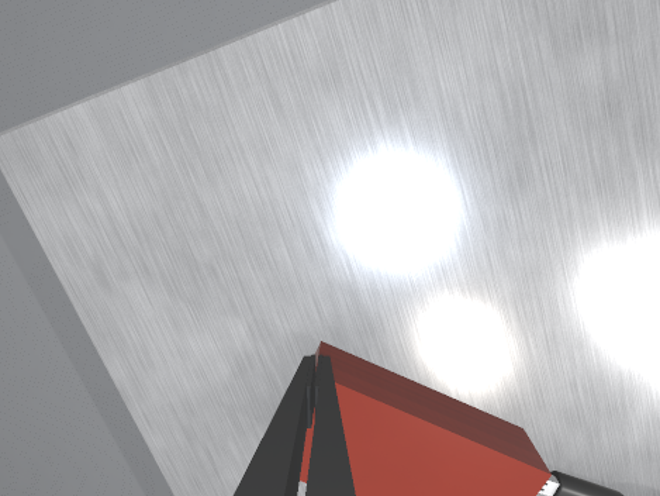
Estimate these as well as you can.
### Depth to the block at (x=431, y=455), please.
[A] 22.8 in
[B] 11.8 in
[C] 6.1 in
[C]

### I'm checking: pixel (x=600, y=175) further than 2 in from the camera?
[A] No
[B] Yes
[B]

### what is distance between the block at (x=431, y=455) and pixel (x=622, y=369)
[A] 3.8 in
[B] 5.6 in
[A]

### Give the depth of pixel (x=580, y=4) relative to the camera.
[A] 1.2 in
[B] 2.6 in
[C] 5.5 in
[C]

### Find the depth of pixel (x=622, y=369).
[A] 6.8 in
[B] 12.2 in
[A]

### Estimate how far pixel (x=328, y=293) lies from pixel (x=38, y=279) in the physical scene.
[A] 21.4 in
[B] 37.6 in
[B]

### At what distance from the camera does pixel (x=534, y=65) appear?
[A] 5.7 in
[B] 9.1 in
[A]

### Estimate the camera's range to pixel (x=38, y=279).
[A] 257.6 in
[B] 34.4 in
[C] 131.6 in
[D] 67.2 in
[B]

